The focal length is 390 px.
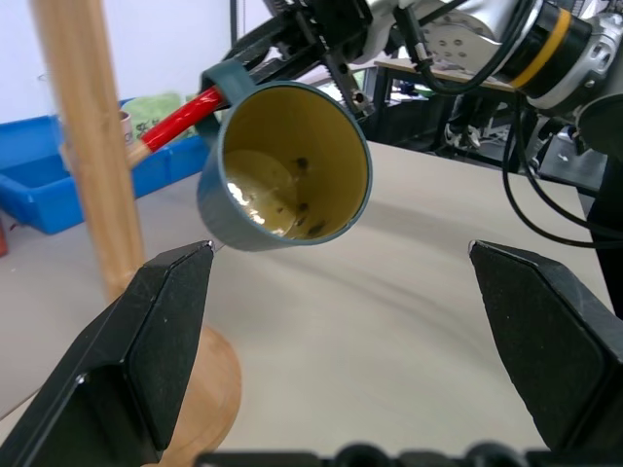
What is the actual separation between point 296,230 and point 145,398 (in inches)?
7.18

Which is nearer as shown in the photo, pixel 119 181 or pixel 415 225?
pixel 119 181

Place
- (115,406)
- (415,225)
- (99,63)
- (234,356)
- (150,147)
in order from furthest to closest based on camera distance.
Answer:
(415,225)
(234,356)
(150,147)
(99,63)
(115,406)

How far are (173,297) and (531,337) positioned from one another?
72mm

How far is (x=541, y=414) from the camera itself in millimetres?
74

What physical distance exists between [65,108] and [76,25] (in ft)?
0.105

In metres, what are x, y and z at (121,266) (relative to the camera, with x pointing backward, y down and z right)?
(-0.197, 0.016, -0.097)

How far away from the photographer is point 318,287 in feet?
1.259

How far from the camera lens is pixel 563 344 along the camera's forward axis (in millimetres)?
67

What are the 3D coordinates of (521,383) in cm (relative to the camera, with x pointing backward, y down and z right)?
(-8.0, 3.1, 4.4)

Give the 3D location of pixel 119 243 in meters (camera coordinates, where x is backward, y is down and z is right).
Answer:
(-0.190, 0.004, -0.095)

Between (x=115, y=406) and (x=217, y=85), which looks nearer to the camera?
(x=115, y=406)

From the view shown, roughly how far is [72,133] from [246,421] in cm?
20.9

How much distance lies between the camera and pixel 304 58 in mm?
236

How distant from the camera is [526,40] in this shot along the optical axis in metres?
0.255

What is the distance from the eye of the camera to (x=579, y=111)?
280 mm

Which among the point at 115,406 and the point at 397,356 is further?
the point at 397,356

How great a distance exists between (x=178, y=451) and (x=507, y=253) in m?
0.239

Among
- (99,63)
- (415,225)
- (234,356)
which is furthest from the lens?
(415,225)

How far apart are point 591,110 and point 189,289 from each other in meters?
0.314

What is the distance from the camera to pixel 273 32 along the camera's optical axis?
229 mm

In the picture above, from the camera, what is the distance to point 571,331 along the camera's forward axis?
65mm

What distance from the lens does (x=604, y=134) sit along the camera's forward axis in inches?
11.00
